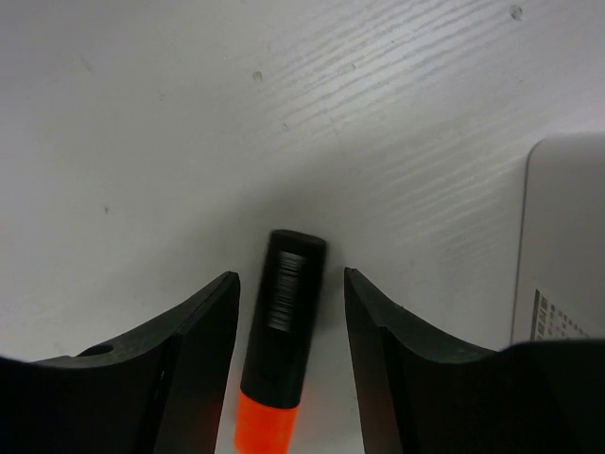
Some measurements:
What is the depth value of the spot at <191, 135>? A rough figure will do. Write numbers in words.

fifteen centimetres

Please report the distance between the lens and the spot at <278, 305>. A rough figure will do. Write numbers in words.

fifteen centimetres

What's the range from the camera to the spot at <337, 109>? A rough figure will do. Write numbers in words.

fourteen centimetres

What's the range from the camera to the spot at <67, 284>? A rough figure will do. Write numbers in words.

seventeen centimetres

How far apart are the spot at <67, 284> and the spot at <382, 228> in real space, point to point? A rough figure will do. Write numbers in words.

fifteen centimetres

